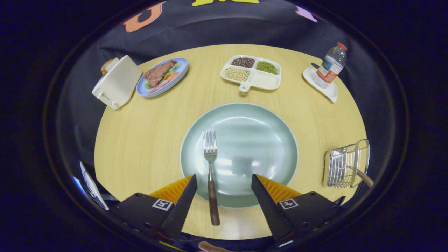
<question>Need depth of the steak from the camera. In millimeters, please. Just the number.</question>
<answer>276</answer>
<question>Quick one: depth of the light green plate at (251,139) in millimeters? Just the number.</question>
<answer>211</answer>
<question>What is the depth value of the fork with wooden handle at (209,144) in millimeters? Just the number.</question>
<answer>212</answer>
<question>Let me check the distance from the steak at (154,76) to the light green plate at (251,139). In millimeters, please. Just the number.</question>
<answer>372</answer>
